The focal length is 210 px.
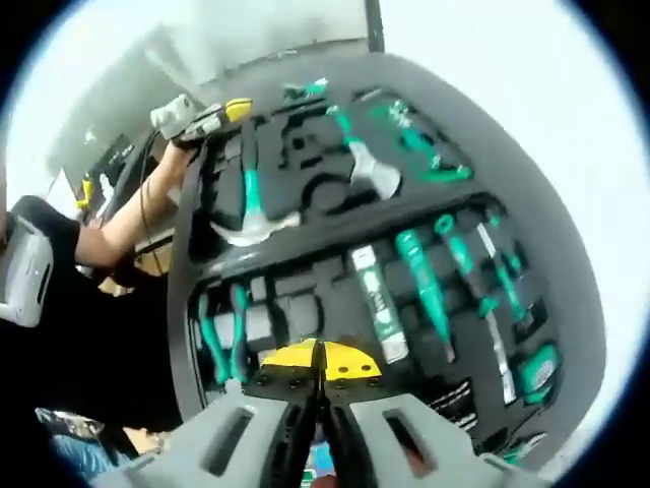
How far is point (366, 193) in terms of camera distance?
0.725 ft

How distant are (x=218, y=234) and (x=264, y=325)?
0.129 metres

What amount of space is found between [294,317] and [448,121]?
0.407m

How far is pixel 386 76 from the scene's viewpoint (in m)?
0.419

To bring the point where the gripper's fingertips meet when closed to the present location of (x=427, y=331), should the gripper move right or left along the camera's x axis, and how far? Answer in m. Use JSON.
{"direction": "right", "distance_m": 0.075}

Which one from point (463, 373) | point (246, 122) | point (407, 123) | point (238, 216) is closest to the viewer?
point (463, 373)

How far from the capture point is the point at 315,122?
286 millimetres

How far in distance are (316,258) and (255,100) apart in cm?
48.7

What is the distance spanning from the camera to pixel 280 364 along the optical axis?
0.263 ft

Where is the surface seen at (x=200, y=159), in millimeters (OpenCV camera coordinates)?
(-205, -140, 298)

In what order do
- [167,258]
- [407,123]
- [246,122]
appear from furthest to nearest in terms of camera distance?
[167,258]
[246,122]
[407,123]

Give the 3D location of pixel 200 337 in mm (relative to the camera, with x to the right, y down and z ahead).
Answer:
(-122, 94, 175)

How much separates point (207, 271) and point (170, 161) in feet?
1.001

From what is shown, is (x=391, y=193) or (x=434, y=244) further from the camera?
(x=391, y=193)

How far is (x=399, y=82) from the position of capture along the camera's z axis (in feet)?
1.298

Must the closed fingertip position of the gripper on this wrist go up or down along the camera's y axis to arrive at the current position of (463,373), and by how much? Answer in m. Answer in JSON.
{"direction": "down", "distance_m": 0.055}

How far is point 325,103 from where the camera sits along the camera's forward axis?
12.27 inches

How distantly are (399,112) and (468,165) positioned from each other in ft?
0.459

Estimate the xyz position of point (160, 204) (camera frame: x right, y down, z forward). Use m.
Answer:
(-0.365, -0.086, 0.378)

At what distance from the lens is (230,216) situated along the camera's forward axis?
0.758 feet

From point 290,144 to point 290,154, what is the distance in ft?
0.071

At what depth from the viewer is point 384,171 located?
0.225 metres

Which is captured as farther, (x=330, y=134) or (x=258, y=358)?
(x=330, y=134)

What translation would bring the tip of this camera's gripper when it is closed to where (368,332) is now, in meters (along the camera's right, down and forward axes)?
(0.025, 0.017, 0.033)

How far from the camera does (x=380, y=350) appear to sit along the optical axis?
0.152 metres

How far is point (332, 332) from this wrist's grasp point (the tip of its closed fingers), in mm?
50
